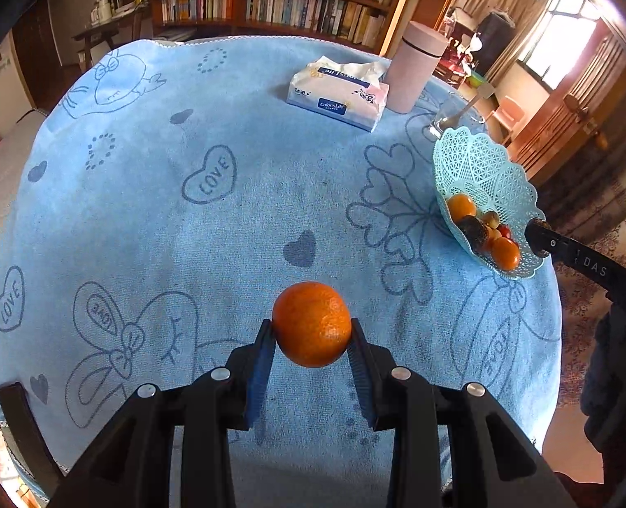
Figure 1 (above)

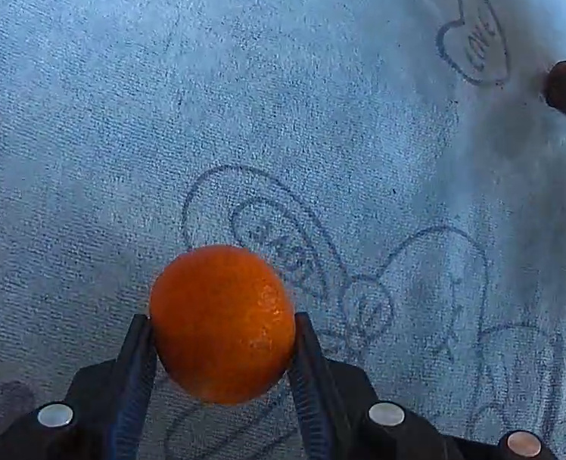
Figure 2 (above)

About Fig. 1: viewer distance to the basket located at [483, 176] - 310 millimetres
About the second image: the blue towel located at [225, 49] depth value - 211 millimetres
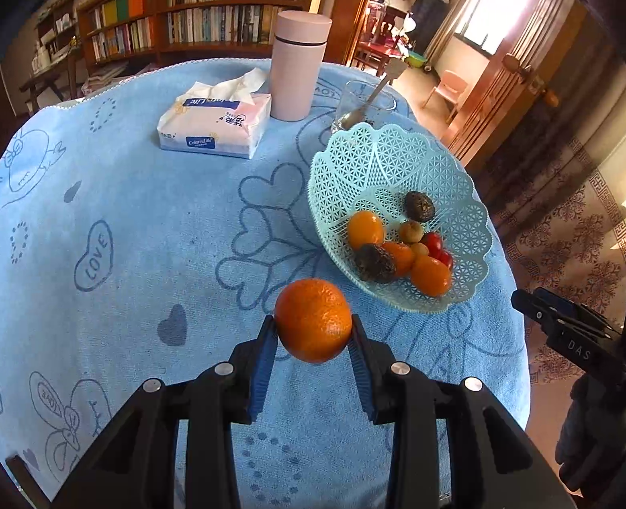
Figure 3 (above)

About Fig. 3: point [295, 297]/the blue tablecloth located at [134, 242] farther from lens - the blue tablecloth located at [134, 242]
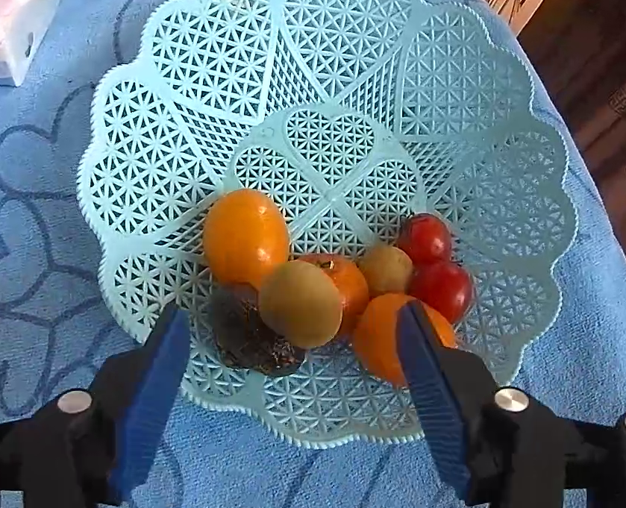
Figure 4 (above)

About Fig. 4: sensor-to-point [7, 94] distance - 199 millimetres
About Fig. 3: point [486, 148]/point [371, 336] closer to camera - point [371, 336]
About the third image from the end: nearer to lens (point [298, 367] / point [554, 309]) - point [298, 367]
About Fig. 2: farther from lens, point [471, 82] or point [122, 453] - point [471, 82]
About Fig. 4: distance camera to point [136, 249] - 169 millimetres
